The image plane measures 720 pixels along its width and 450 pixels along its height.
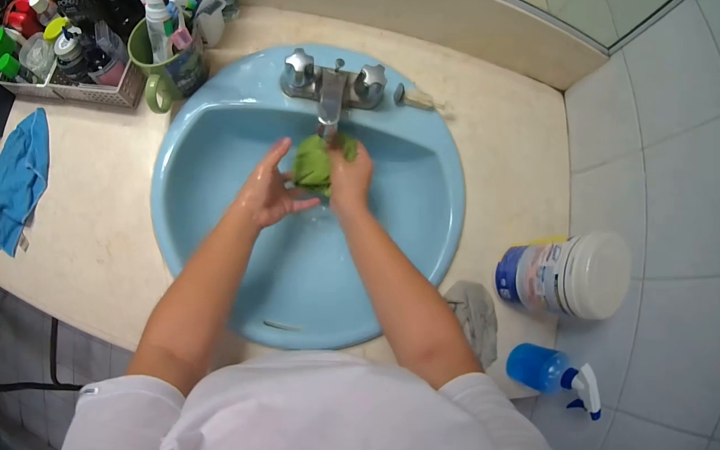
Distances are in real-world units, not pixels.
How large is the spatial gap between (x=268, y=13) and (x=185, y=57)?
20.6cm

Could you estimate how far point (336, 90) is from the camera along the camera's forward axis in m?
0.410

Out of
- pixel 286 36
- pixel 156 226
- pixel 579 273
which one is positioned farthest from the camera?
pixel 286 36

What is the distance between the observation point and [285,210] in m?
0.475

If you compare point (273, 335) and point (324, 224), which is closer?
point (273, 335)

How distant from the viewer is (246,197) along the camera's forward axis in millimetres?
418

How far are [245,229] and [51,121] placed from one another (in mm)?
442

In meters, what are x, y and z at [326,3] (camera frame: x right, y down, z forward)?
(-0.049, -0.369, 0.483)

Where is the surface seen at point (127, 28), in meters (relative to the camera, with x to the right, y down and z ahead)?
(-0.349, -0.292, 0.363)

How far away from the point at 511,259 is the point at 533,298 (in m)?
0.084

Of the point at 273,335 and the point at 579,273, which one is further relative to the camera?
the point at 273,335

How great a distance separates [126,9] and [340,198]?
44.9 cm

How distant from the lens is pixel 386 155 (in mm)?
563

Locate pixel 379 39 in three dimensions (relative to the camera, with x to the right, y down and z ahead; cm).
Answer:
(4.0, -31.4, 52.2)

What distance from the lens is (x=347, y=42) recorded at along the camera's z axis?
1.683 ft

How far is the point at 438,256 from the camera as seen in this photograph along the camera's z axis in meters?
0.498

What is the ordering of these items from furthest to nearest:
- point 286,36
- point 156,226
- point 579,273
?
point 286,36, point 156,226, point 579,273

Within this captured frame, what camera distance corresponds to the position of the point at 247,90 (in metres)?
0.461

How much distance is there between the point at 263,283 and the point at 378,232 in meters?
0.199

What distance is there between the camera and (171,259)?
424 mm

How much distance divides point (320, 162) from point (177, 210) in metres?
0.216

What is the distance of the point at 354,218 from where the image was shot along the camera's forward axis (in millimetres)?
436
